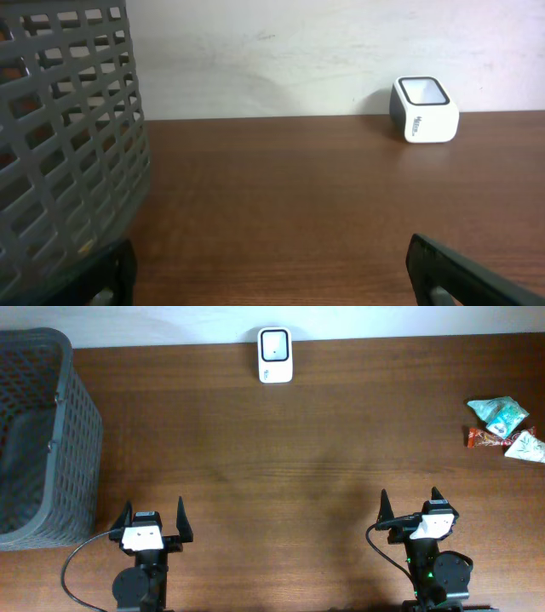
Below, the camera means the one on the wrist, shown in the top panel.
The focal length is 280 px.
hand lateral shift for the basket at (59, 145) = 6.5 inches left
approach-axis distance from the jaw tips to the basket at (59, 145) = 4.8 inches
